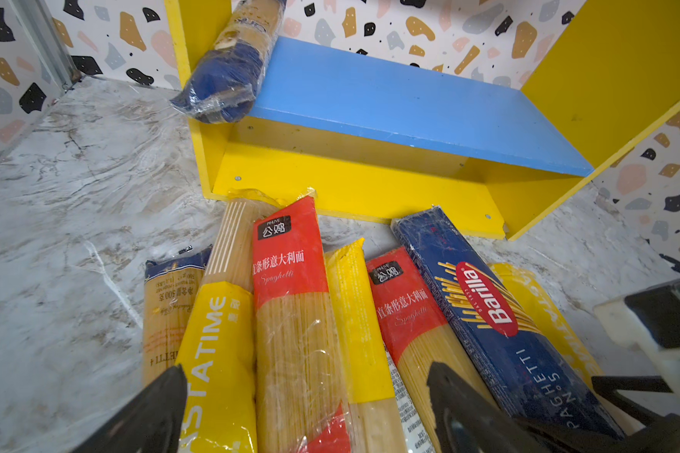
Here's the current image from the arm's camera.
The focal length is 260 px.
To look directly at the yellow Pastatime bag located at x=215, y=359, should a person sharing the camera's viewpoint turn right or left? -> Left.
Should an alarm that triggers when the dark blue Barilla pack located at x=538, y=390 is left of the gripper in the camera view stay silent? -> Yes.
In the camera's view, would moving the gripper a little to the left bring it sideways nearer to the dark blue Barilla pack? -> No.
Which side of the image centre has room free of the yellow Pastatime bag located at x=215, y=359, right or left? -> Right.
